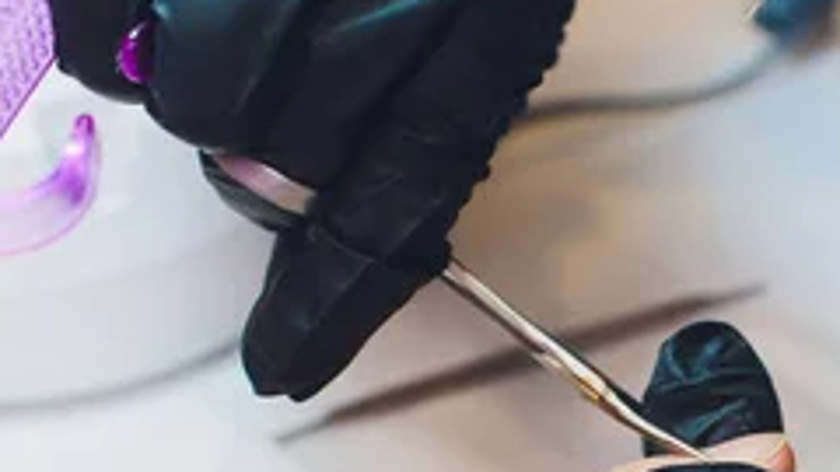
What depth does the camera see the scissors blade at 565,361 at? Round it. 17 inches.
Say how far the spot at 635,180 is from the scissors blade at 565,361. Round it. 3 inches.
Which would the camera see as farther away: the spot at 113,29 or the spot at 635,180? The spot at 635,180.
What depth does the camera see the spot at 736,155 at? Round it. 20 inches.
